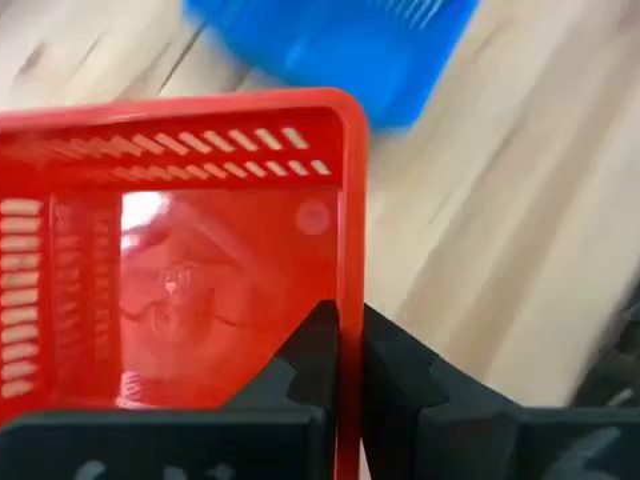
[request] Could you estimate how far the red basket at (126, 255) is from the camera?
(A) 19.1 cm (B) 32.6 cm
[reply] (A)
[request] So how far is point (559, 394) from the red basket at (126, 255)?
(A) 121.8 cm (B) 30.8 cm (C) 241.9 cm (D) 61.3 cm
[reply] (B)
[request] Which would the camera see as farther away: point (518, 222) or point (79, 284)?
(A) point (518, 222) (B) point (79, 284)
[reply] (A)
